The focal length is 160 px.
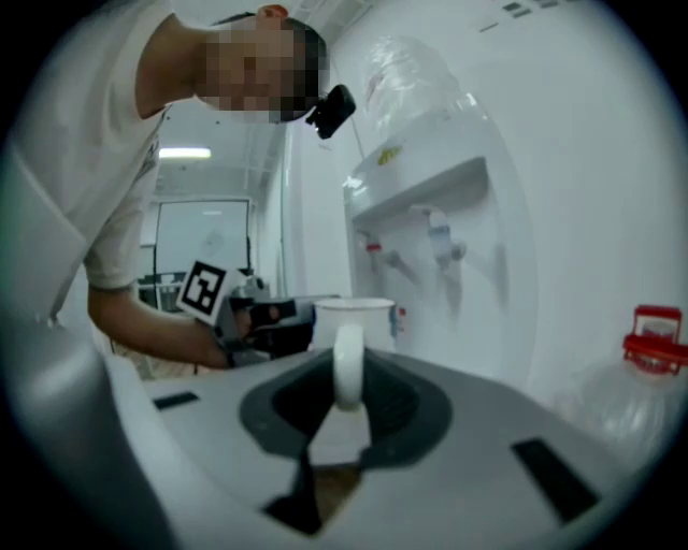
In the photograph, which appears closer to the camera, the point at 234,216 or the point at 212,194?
the point at 234,216

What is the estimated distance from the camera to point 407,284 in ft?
0.831

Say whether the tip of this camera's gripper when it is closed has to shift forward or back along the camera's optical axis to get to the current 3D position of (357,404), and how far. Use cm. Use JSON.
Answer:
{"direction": "back", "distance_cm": 2.1}

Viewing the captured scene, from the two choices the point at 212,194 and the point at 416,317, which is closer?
the point at 416,317

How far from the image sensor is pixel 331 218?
2.669 ft

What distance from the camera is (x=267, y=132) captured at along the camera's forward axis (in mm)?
2256

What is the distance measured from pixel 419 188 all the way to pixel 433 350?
0.236m

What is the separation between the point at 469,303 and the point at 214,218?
2404mm

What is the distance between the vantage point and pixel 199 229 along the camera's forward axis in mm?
1526

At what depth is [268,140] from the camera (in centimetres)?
244.2

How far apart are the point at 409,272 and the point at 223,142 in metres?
4.032

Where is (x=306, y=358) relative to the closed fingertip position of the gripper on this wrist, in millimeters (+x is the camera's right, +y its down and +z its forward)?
(-17, -1, -17)

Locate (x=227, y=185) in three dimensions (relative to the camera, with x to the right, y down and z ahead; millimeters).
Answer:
(-2942, -2136, 3174)

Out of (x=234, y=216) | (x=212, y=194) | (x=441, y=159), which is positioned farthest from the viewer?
(x=212, y=194)

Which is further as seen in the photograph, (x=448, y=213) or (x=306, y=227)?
(x=306, y=227)

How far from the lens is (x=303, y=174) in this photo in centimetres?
75.8

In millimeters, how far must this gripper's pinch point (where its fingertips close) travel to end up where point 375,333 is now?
29

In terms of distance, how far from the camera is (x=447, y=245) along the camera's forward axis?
0.520ft

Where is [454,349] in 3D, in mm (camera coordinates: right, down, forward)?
(149, 108, 188)

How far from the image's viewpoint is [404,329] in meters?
0.260

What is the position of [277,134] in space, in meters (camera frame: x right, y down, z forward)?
(-1.323, -2.633, 2.416)

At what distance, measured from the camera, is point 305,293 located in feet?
2.364

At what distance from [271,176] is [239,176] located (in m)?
0.982

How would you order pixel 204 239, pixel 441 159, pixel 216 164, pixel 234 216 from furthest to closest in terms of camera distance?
pixel 216 164 → pixel 234 216 → pixel 204 239 → pixel 441 159

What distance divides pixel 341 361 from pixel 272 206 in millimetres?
3196

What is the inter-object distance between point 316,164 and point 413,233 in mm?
819

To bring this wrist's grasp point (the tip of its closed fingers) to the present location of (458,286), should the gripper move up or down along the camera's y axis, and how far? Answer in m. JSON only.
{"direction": "up", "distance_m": 0.034}
